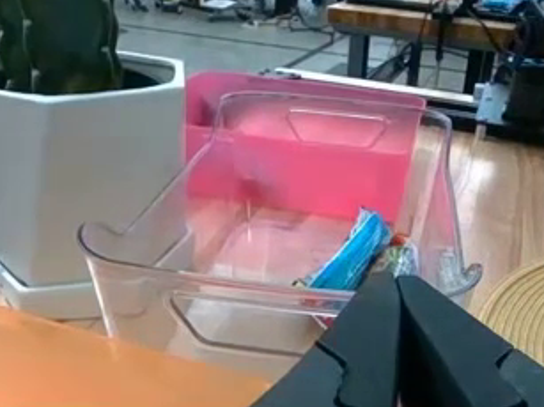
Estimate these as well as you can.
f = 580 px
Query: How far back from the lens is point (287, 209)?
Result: I'd say 49.6 centimeters.
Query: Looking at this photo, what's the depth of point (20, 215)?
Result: Roughly 34.0 centimeters from the viewpoint.
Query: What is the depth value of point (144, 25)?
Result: I'd say 432.0 centimeters.
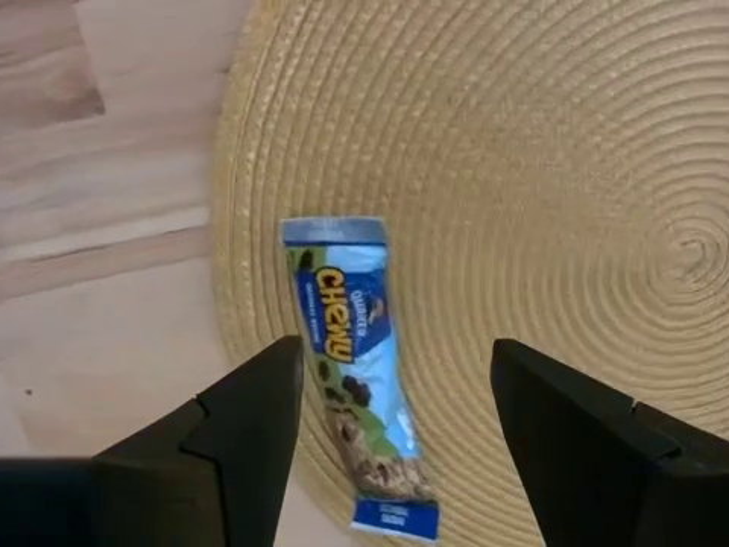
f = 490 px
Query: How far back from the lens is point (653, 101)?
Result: I'd say 18.0 centimeters.
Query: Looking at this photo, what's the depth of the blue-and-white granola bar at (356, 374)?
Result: Roughly 18.8 centimeters from the viewpoint.
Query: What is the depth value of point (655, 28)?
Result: I'd say 17.2 centimeters.
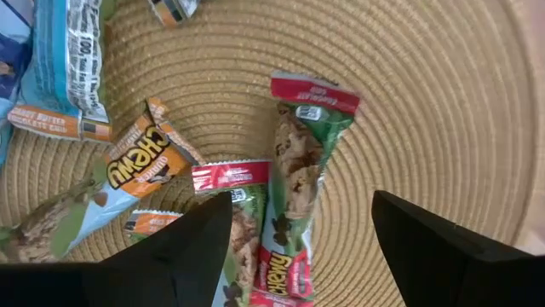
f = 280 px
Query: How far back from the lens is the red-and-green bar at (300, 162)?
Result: I'd say 13.3 centimeters.
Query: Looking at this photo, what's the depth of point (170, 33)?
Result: Roughly 13.1 centimeters from the viewpoint.
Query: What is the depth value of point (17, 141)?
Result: I'd say 14.1 centimeters.
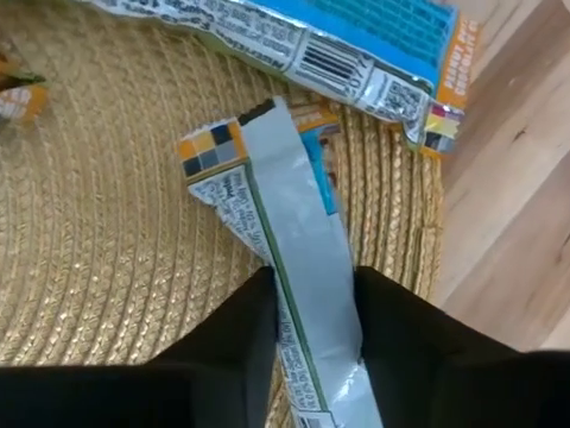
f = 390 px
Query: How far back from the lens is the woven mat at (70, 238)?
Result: I'd say 10.0 centimeters.
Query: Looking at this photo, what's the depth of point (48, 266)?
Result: Roughly 9.9 centimeters from the viewpoint.
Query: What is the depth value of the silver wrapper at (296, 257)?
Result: I'd say 9.5 centimeters.
